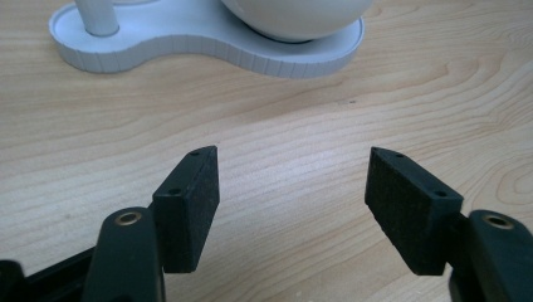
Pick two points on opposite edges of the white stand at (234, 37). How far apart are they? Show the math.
True size: about 22.6 cm
Edges: (51, 33), (359, 41)
Apparent size = sqrt((359 - 51)^2 + (41 - 33)^2) = 308 px
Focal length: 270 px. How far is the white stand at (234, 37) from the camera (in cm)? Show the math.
Depth = focal length * true size / apparent size = 270 * 22.6 / 308 = 19.8 cm
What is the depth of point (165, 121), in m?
0.168
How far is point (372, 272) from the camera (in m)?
0.146
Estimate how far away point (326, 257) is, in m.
0.145
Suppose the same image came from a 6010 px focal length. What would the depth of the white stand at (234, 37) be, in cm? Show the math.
Depth = focal length * true size / apparent size = 6010 * 22.6 / 308 = 441.0 cm
